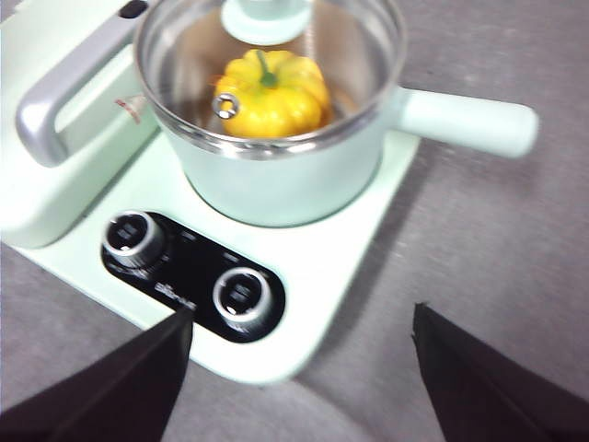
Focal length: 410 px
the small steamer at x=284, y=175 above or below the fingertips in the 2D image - above
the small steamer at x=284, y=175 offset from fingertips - left by 10 millimeters, then up by 12 millimeters, then forward by 120 millimeters
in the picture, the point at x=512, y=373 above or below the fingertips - below
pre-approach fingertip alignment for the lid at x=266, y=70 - left by 24 millimeters, then up by 65 millimeters
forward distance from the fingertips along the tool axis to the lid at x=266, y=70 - 190 millimeters
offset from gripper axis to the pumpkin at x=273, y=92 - left by 19 millimeters, then up by 51 millimeters
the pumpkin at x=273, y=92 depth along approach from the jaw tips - 184 millimeters
